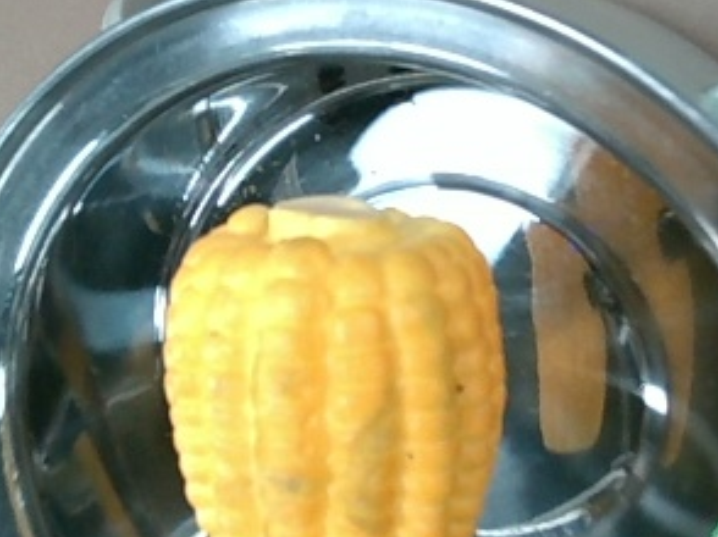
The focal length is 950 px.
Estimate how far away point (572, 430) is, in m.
0.308
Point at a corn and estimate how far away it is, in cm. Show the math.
Location: (333, 323)
Opposite edges: (189, 501), (482, 501)
Apparent size = 482 − 189 = 293 px
Actual size ≈ 4.0 cm
Depth = focal length × actual size ÷ apparent size = 950 × 4.0 ÷ 293 = 13.0 cm
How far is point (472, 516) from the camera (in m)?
0.133
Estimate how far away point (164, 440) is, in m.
0.286
